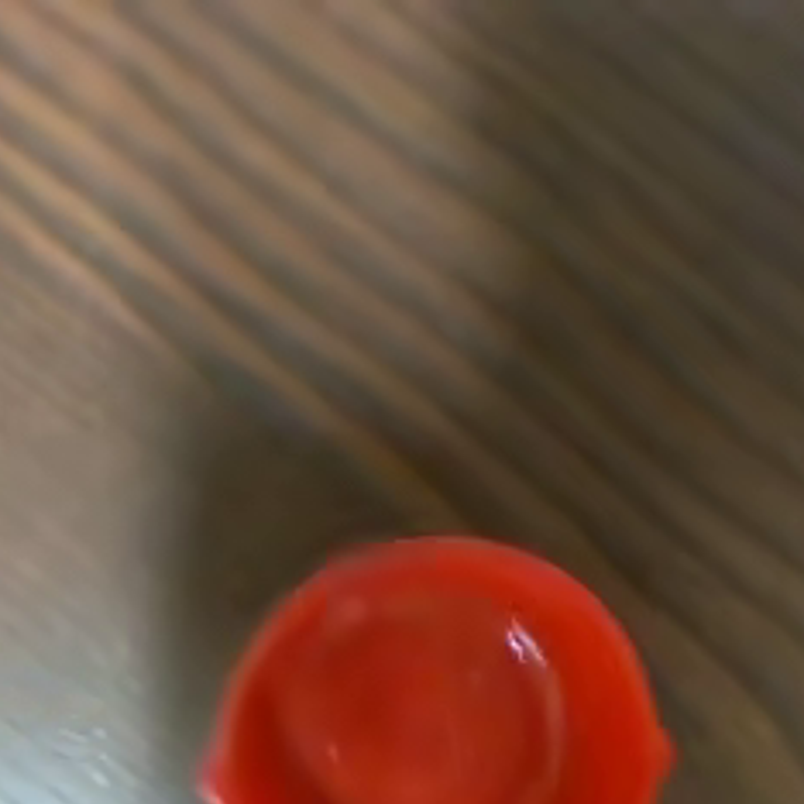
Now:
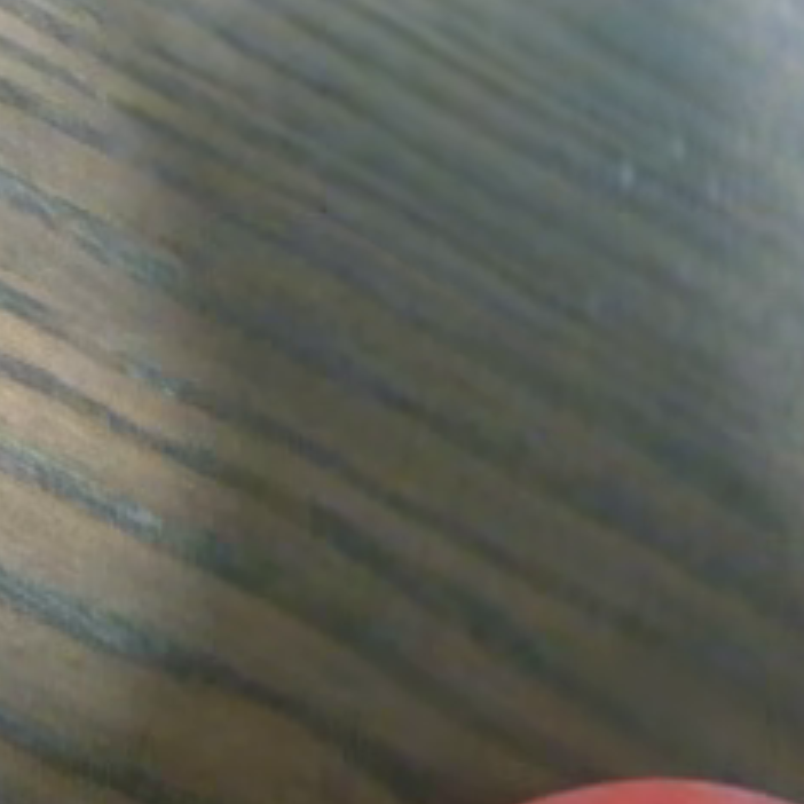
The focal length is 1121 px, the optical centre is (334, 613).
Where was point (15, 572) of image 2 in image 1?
[372, 125]
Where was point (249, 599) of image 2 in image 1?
[502, 164]
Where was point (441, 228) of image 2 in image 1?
out of view
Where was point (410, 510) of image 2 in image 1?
[606, 129]
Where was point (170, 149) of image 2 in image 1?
out of view
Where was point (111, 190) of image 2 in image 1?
out of view
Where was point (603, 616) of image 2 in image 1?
[712, 214]
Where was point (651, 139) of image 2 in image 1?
out of view
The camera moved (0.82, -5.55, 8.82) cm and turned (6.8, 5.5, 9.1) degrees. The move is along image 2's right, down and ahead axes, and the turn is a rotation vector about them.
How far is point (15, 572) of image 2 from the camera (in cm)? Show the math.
In image 1: (372, 125)
Lens distortion: small
Corrected for the turn = (372, 125) rotated by (-6.8, -5.5, -9.1) degrees = (201, 282)
Shift in y = 282 - 572 = -290 px
Pixels from centre = 282 - 613 = -331 px
Depth = (focal length · move down - pixels from centre · move ahead) / shift = (1121 · (-5.55) - (-331) · 8.82) / (-290) = (-6221.55 - (-2919.42)) / (-290) = -3302.13 / (-290) = 11.4 cm
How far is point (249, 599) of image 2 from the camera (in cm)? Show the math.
In image 1: (502, 164)
Lens distortion: small
Corrected for the turn = (502, 164) rotated by (-6.8, -5.5, -9.1) degrees = (330, 303)
Shift in y = 303 - 599 = -296 px
Pixels from centre = 303 - 613 = -310 px
Depth = (focal length · move down - pixels from centre · move ahead) / shift = (1121 · (-5.55) - (-310) · 8.82) / (-296) = (-6221.55 - (-2734.2)) / (-296) = -3487.35 / (-296) = 11.8 cm
